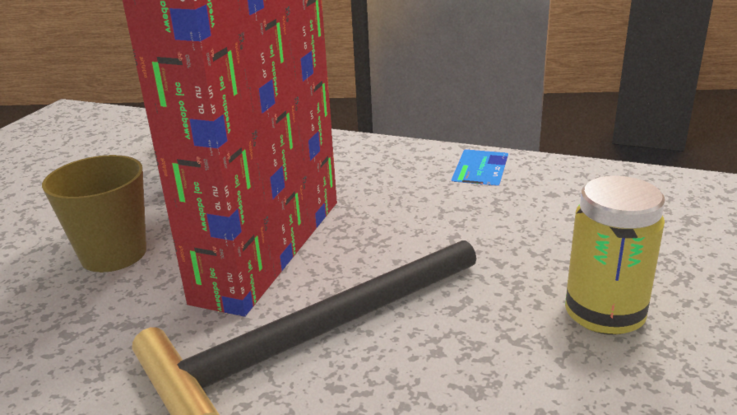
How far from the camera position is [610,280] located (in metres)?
0.52

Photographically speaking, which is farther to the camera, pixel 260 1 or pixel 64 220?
pixel 64 220

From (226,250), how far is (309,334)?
0.308 feet

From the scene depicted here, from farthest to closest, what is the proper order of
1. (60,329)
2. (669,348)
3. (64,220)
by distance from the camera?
1. (64,220)
2. (60,329)
3. (669,348)

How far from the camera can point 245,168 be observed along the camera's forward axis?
55.6 cm

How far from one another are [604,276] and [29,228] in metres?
0.57

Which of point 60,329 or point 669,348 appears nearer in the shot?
point 669,348

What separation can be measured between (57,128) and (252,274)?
54.1cm

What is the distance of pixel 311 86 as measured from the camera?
2.141 feet

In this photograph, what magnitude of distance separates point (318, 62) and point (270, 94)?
3.91 inches

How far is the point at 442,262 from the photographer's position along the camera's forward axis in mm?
608

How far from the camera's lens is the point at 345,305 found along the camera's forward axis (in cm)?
56.1

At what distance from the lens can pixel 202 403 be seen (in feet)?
1.54

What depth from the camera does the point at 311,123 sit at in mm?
664

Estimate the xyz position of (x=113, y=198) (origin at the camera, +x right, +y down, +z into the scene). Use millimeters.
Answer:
(-224, -8, 618)

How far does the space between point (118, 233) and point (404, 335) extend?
0.915 ft

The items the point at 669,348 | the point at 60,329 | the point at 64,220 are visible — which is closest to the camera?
the point at 669,348

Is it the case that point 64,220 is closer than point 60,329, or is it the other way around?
point 60,329

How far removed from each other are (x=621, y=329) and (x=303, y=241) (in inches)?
11.82

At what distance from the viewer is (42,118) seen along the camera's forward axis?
1.02m

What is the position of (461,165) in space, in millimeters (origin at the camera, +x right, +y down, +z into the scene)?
(109, -48, 819)

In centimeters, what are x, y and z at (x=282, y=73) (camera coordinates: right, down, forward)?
(-7.3, -11.3, 59.5)

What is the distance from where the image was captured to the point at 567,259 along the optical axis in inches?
25.30
